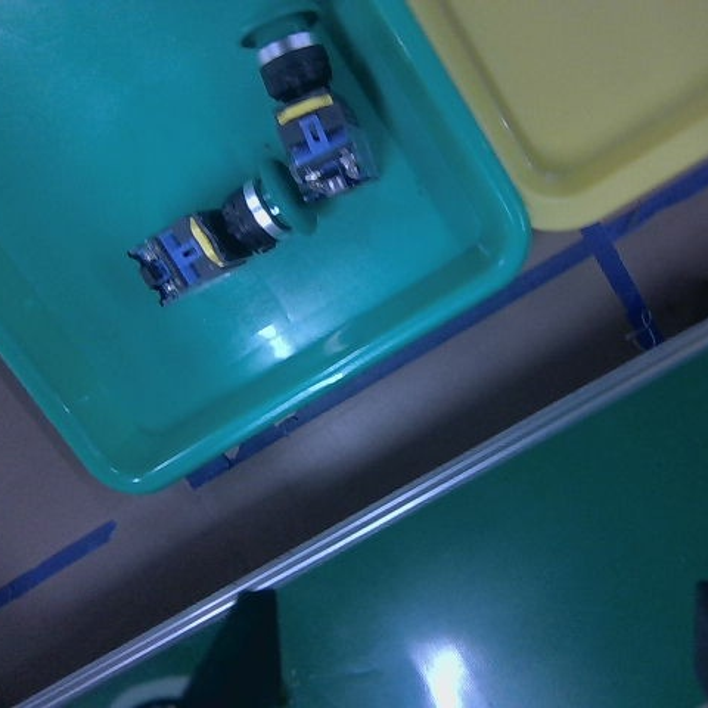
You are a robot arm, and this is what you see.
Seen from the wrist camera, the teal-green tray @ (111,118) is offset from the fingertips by 16.4 centimetres left.
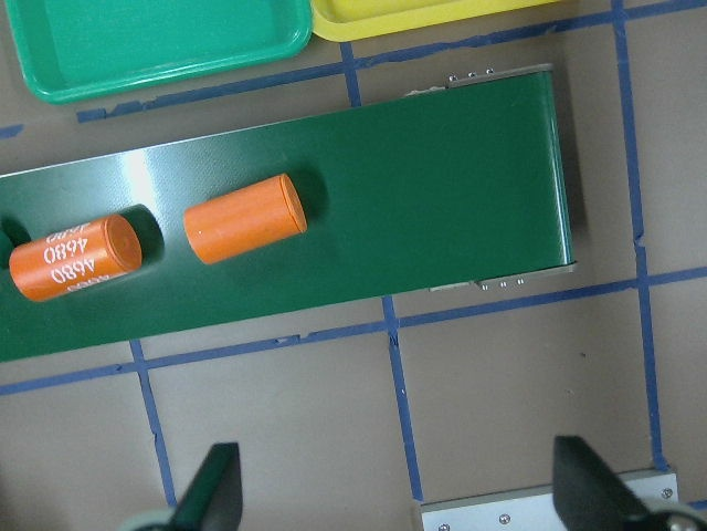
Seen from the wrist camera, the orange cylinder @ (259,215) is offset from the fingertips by 8.3 centimetres left.
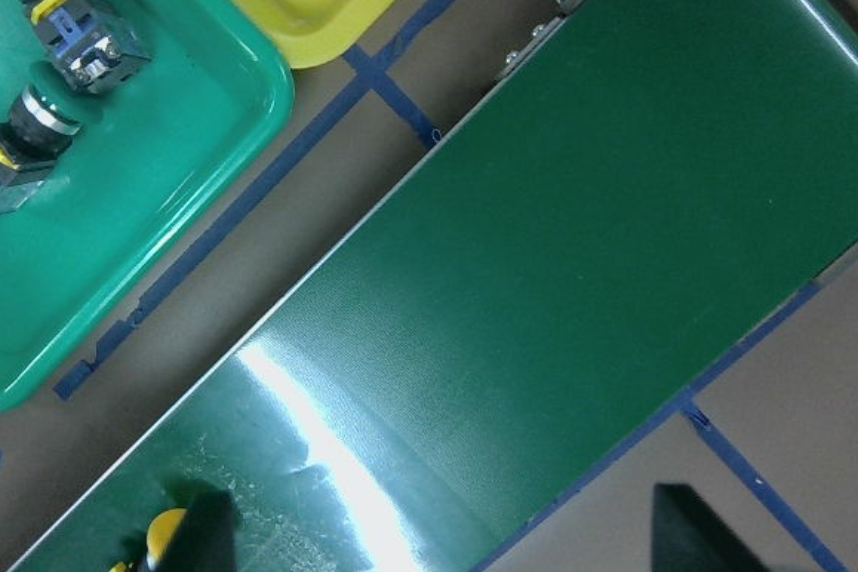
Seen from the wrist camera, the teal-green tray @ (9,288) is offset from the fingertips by 21.7 centimetres left.
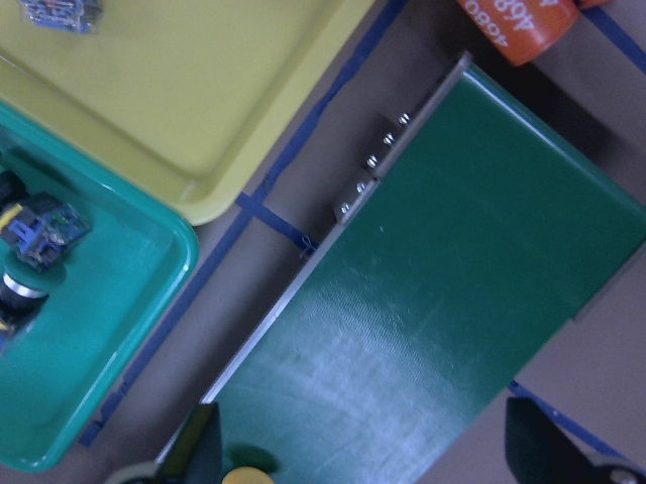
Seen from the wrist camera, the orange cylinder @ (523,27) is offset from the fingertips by 10.0 centimetres right.
